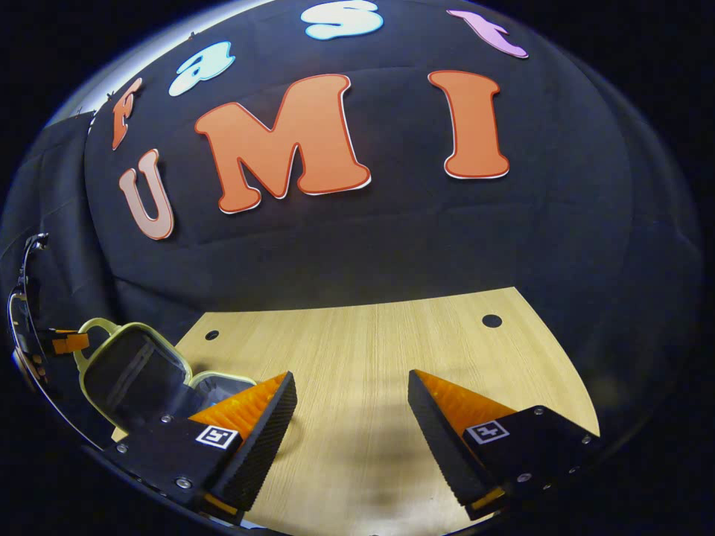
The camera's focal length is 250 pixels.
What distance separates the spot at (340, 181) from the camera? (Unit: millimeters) It's about 477 millimeters away.
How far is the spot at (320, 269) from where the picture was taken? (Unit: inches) The depth is 24.8 inches.
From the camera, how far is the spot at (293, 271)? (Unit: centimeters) 63.6 centimeters from the camera.
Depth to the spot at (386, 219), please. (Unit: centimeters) Looks like 53.2 centimeters.
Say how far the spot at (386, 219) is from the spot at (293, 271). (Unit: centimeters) Close to 29.3 centimeters.
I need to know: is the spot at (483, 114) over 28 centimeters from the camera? Yes
